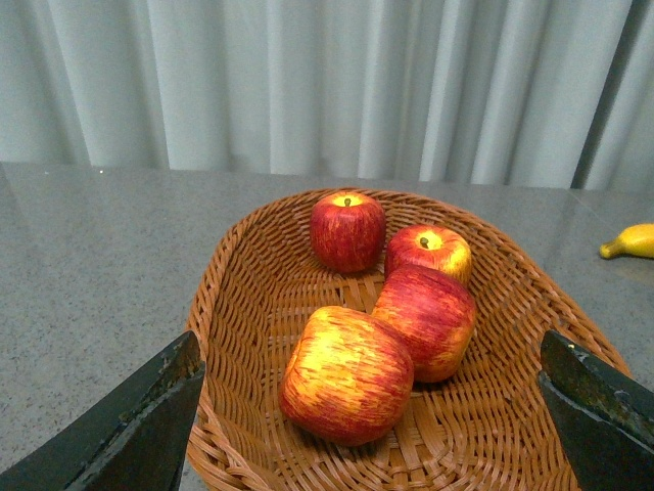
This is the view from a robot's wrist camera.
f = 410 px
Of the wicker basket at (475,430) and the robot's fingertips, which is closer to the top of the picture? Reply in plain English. The robot's fingertips are nearer the top of the picture than the wicker basket at (475,430).
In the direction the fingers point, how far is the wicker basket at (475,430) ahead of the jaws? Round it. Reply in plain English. It's 0.08 metres.
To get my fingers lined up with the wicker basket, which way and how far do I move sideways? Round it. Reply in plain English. Probably 0.08 metres right.
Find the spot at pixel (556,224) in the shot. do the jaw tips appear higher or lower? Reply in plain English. In the shot, the jaw tips appear lower than the spot at pixel (556,224).
